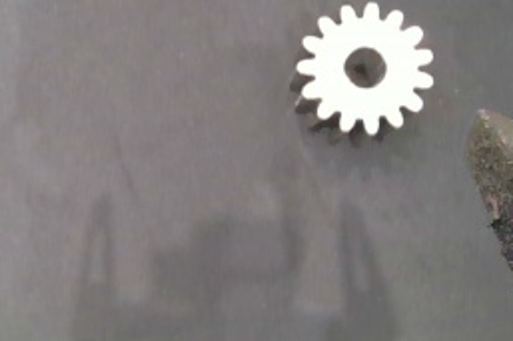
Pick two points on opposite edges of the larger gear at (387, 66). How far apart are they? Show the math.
Real size ≈ 4.6 cm
Opposite edges: (310, 77), (430, 60)
Apparent size = √((430 - 310)² + (77 - 60)²) = 121 px
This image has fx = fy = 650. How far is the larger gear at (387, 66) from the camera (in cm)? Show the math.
Depth = focal length × real size / apparent size = 650 × 4.6 / 121 = 24.7 cm
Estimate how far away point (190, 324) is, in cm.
27.1
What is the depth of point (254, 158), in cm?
27.6
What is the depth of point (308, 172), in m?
0.273
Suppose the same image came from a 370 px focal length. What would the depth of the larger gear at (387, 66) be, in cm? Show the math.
Depth = focal length × real size / apparent size = 370 × 4.6 / 121 = 14.1 cm
